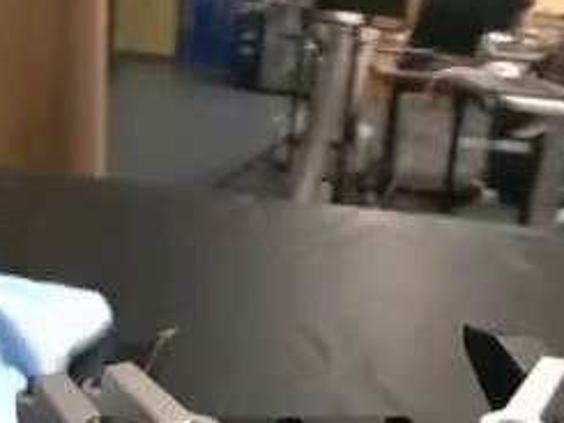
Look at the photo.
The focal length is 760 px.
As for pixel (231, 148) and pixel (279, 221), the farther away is pixel (231, 148).
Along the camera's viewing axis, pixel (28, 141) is 2.14m out.
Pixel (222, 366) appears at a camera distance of 0.44m.
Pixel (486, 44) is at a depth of 3.37m.
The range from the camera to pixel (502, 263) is 0.65m.
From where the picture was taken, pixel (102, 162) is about 1.71m away.
